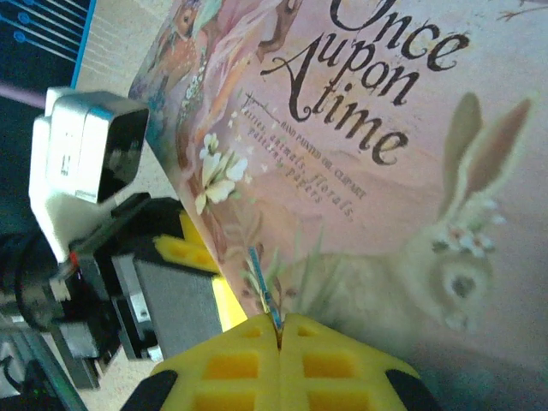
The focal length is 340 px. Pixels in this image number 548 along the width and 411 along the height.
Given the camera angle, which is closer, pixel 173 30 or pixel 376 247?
pixel 376 247

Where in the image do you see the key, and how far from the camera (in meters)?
[262,282], 0.116 meters

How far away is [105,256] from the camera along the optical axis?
0.463ft

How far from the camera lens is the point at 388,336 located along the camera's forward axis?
0.085 metres

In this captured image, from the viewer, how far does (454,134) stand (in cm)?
8.3

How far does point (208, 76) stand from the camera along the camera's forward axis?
0.163 meters

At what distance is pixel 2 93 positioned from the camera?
24.48 inches

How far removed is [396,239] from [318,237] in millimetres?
25

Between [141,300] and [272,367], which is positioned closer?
[272,367]

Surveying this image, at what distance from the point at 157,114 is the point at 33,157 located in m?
0.073

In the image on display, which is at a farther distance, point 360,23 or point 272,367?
point 360,23

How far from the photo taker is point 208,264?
148mm

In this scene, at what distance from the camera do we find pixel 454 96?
84 millimetres

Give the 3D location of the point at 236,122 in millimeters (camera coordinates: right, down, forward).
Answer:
(-16, -36, 142)

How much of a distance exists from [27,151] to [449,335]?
80.1 cm

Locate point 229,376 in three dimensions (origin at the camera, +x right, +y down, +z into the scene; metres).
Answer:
(-0.010, 0.037, 0.073)

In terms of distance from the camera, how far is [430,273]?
0.081m

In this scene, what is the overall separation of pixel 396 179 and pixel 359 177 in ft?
0.037
